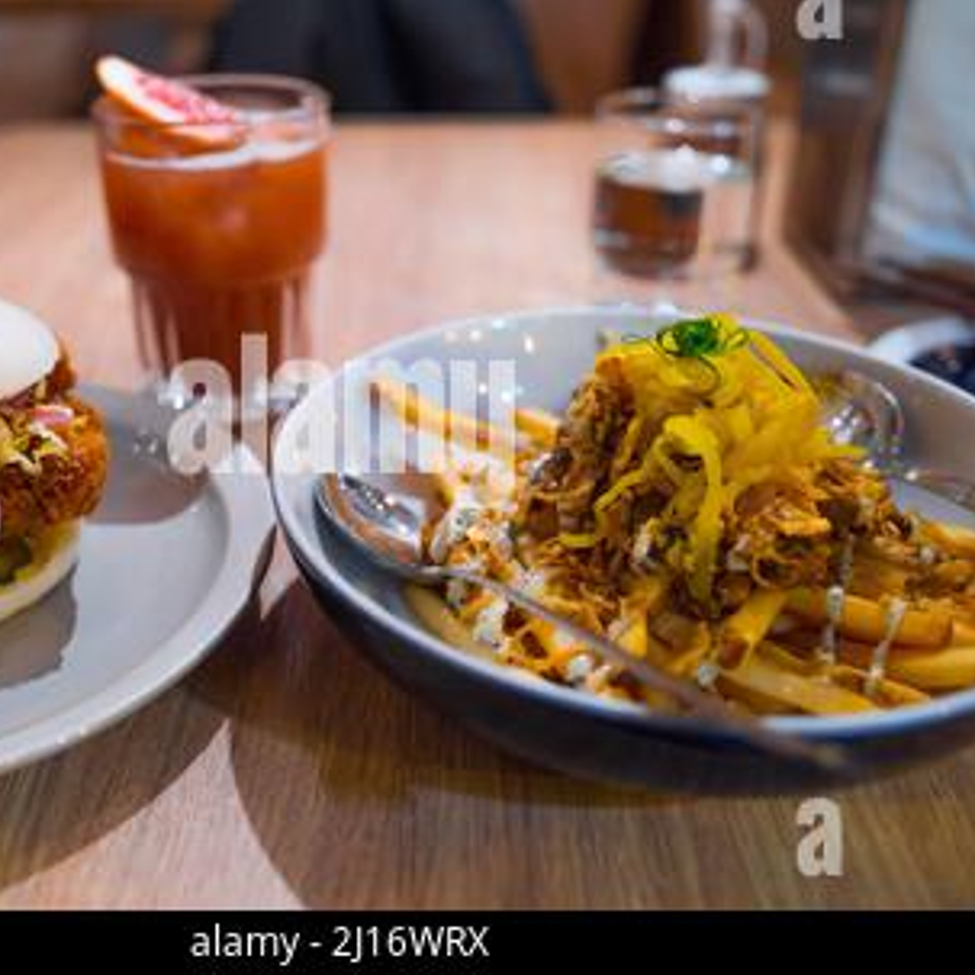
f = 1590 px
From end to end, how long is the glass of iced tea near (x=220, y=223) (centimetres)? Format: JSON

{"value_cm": 11.7}

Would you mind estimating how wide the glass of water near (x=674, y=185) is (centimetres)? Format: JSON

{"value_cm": 7.2}

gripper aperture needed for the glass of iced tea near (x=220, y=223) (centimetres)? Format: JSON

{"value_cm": 7.8}

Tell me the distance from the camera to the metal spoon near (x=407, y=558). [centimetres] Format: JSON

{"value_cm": 44.3}

